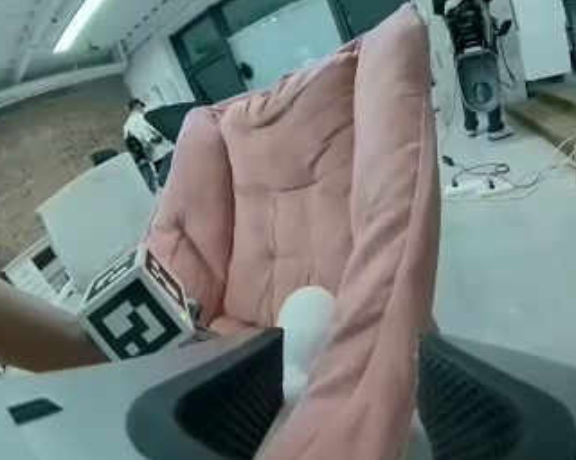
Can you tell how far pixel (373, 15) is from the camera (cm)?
Somewhere near 259.2 cm.

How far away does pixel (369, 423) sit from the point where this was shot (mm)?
The depth is 158 mm.

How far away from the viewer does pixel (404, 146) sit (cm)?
Close to 24.1 cm.

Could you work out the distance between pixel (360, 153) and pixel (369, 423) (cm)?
Somewhere around 28.2 cm.

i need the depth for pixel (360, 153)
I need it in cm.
Somewhere near 32.2 cm.

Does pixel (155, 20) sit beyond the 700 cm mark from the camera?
No.

